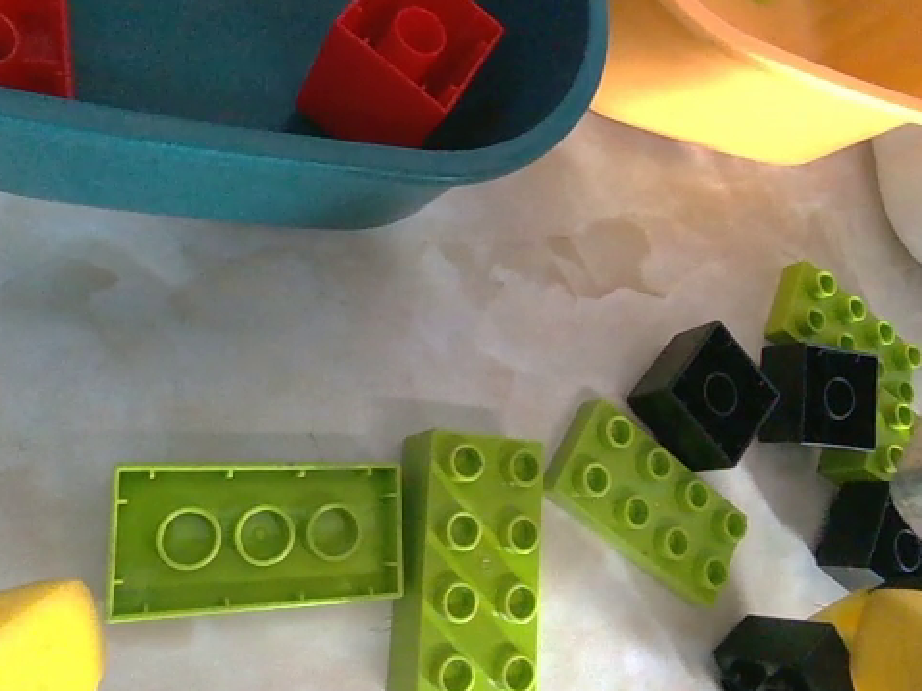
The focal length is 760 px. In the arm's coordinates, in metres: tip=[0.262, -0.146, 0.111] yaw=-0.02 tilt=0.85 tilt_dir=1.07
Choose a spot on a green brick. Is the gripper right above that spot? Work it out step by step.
Green brick: pixel (206, 539)
Going straight down, the gripper lands at: (293, 594)
Offset right in the picture ≈ -0.019 m
Offset up in the picture ≈ 0.012 m
Picture right, in the arm's axes = (cos(yaw), sin(yaw)) = (cos(-0.02), sin(-0.02)) = (1.000, -0.020)
Picture up, in the arm's axes = (-sin(yaw), cos(yaw)) = (0.020, 1.000)
Move = offset right * picture right + offset up * picture up = -0.019 * (1.000, -0.020) + 0.012 * (0.020, 1.000) = (-0.019, 0.012) m
New position = tip + move = (0.262, -0.146) + (-0.019, 0.012) = (0.243, -0.134) m
Distance to move = sqrt((-0.019)^2 + 0.012^2) = 0.022 m
Lined up (within 0.02 m)? 0.022 >= 0.02, so no
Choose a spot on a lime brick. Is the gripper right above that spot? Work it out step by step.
Lime brick: pixel (464, 645)
Going straight down, the gripper lands at: (293, 594)
Offset right in the picture ≈ 0.039 m
Offset up in the picture ≈ -0.011 m
Picture right, in the arm's axes = (cos(yaw), sin(yaw)) = (cos(-0.02), sin(-0.02)) = (1.000, -0.020)
Picture up, in the arm's axes = (-sin(yaw), cos(yaw)) = (0.020, 1.000)
Move = offset right * picture right + offset up * picture up = 0.039 * (1.000, -0.020) + (-0.011) * (0.020, 1.000) = (0.039, -0.012) m
New position = tip + move = (0.262, -0.146) + (0.039, -0.012) = (0.301, -0.158) m
Distance to move = sqrt(0.039^2 + (-0.012)^2) = 0.041 m
Lined up (within 0.02 m)? 0.041 >= 0.02, so no
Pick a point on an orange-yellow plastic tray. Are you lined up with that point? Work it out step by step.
Orange-yellow plastic tray: pixel (882, 43)
Going straight down, the gripper lands at: (293, 594)
Offset right in the picture ≈ 0.201 m
Offset up in the picture ≈ 0.195 m
Picture right, in the arm's axes = (cos(yaw), sin(yaw)) = (cos(-0.02), sin(-0.02)) = (1.000, -0.020)
Picture up, in the arm's axes = (-sin(yaw), cos(yaw)) = (0.020, 1.000)
Move = offset right * picture right + offset up * picture up = 0.201 * (1.000, -0.020) + 0.195 * (0.020, 1.000) = (0.205, 0.191) m
New position = tip + move = (0.262, -0.146) + (0.205, 0.191) = (0.467, 0.045) m
Distance to move = sqrt(0.205^2 + 0.191^2) = 0.280 m
Lined up (within 0.02 m)? 0.280 >= 0.02, so no
